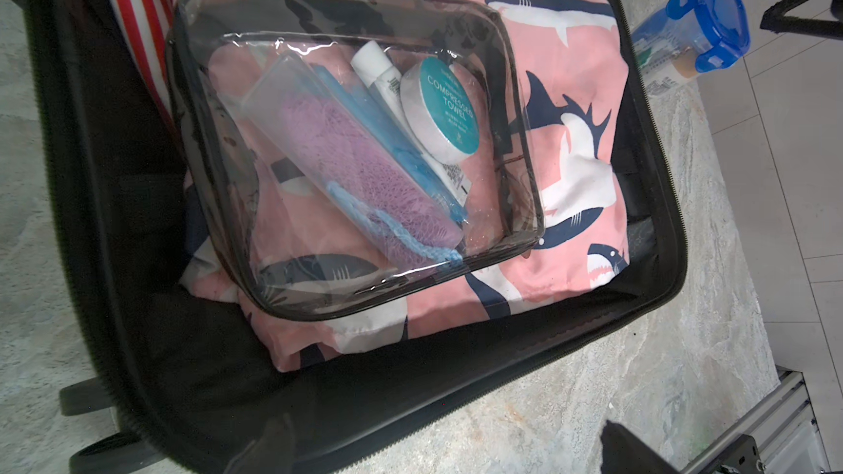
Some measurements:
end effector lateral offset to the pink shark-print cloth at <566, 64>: right by 9.0 cm
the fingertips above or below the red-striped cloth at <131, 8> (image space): below
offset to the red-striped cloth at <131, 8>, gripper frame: left by 14.5 cm; up by 11.2 cm; forward by 12.3 cm
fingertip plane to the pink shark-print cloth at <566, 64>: 20.9 cm
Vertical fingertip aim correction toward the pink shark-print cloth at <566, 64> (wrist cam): up
